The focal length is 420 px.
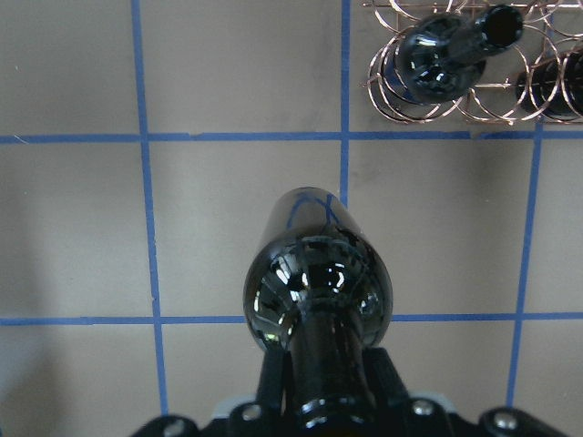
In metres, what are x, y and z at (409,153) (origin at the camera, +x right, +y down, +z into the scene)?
(0.143, -0.081, 0.524)

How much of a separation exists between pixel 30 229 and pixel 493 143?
59.3 cm

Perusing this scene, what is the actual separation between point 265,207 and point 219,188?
6.2 cm

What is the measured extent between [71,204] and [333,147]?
338 millimetres

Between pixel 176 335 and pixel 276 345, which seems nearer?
pixel 276 345

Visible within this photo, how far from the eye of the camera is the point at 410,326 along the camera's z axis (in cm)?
56.9

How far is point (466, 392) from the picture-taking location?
0.590 m

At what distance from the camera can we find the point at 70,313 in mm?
564

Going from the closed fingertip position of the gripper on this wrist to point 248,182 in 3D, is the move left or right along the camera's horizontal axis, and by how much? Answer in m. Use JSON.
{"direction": "left", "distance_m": 0.068}

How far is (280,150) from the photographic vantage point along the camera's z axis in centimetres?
52.2

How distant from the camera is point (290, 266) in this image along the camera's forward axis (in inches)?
7.59

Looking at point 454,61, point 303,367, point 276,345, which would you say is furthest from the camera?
point 454,61

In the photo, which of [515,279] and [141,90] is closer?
[141,90]

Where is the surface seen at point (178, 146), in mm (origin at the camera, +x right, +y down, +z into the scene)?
(-141, -89, 521)

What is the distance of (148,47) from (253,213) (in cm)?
23.2

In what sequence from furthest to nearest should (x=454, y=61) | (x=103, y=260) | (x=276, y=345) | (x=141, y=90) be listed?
(x=103, y=260), (x=141, y=90), (x=454, y=61), (x=276, y=345)

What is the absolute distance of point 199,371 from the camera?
1.908 ft

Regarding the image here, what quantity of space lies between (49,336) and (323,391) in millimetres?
575

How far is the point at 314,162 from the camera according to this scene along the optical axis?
525mm

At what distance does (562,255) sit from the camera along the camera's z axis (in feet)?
1.808

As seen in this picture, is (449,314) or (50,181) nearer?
(50,181)

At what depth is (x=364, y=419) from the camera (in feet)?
0.353

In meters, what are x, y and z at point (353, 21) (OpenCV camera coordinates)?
(0.070, -0.230, 0.493)

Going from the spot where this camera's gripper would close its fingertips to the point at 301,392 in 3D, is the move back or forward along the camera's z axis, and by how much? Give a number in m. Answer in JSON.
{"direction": "back", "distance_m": 0.041}

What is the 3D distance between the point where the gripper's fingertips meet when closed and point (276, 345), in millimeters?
35

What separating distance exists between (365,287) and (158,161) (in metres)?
0.403

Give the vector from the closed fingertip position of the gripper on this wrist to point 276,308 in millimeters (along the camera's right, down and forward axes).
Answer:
(-19, -18, 29)
